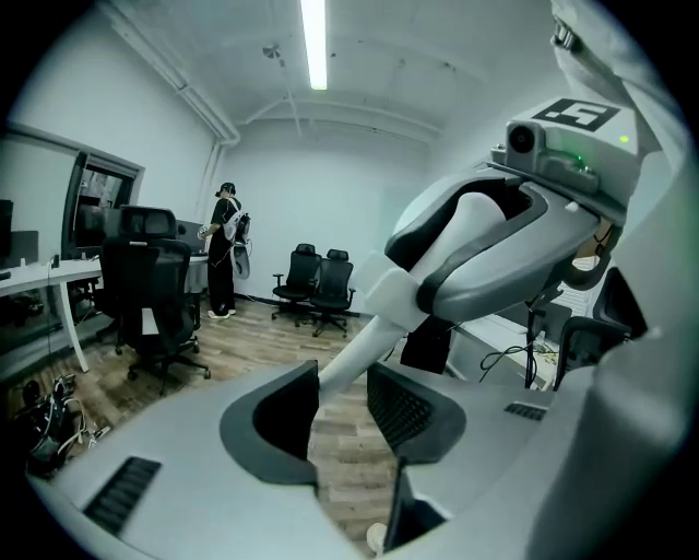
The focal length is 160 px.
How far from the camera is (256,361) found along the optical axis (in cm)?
131.2

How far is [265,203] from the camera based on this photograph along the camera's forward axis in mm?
2498

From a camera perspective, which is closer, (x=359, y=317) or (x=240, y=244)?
(x=240, y=244)

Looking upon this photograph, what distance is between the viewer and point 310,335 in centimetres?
203.8

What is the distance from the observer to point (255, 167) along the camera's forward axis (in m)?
2.366

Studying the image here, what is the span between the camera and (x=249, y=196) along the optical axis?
8.020 ft

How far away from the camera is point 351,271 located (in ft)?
8.492

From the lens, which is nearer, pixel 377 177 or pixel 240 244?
pixel 240 244

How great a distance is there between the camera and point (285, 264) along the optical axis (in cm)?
269.3

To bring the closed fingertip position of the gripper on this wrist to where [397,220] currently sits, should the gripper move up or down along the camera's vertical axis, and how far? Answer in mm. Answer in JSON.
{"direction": "up", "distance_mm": 1094}

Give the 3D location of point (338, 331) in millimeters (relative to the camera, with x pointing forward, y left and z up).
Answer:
(2280, 127, -722)

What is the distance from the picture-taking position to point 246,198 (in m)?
2.443

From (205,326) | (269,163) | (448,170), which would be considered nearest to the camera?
(205,326)

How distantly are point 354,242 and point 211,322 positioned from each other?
7.850ft

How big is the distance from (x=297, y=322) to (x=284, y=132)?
3320mm

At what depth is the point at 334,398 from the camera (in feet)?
3.620

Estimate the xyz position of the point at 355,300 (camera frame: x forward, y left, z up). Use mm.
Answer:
(2858, -148, -334)

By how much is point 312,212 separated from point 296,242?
56.2 centimetres

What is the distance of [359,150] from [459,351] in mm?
3382

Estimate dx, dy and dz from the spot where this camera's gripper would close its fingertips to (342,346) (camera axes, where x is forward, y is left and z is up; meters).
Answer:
(1.818, 0.064, -0.739)

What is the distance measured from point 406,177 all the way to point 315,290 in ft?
8.328

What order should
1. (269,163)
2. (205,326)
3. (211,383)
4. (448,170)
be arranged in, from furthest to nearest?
(269,163) > (448,170) > (205,326) > (211,383)

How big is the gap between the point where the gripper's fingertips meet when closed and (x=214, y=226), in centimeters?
230.8

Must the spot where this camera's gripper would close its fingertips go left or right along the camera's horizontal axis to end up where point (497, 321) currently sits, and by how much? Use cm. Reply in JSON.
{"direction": "right", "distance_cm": 115.5}

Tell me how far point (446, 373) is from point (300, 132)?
159.17 inches

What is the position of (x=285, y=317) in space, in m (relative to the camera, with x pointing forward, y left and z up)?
(2.417, 0.941, -0.563)

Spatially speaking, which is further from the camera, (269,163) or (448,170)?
(269,163)
